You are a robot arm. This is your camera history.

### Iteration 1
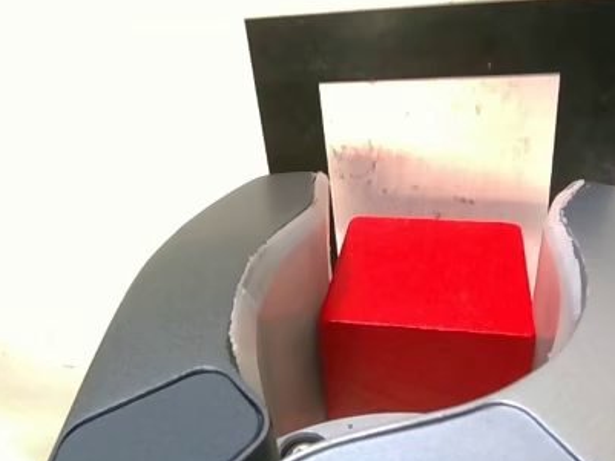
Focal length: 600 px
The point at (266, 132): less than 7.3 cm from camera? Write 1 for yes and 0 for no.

0

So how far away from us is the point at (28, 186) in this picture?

20.5 cm

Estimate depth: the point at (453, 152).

16.2 cm


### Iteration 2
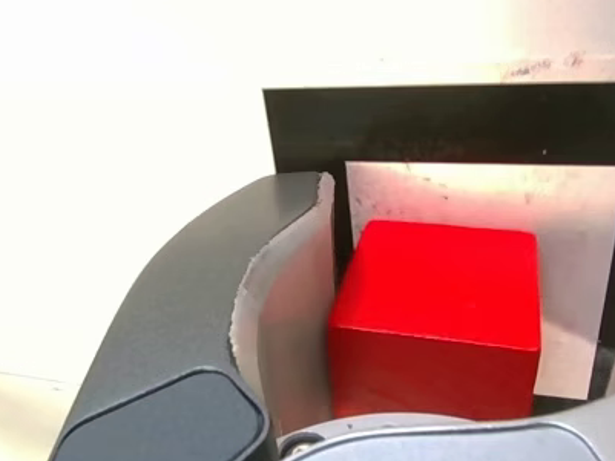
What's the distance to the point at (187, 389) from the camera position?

7.2 cm

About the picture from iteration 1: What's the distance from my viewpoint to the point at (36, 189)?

20.5 cm

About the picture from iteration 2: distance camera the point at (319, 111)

13.7 cm


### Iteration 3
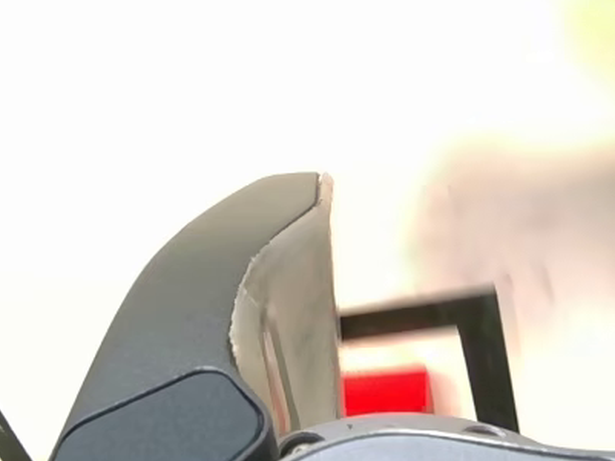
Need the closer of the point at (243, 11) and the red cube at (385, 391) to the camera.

the point at (243, 11)

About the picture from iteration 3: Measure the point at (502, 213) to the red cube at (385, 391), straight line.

9.5 cm

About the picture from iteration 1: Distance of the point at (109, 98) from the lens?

18.0 cm

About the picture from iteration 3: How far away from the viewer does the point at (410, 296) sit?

25.3 cm

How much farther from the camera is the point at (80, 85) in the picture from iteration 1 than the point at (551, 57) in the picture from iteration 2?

6.3 cm

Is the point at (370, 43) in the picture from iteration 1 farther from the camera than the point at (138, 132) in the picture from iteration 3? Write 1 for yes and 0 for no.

0

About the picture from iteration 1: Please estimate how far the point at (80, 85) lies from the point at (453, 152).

11.1 cm

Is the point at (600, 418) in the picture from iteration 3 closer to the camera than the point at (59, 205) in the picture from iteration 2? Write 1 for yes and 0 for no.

0

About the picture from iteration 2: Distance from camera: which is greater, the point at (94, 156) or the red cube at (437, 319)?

the point at (94, 156)

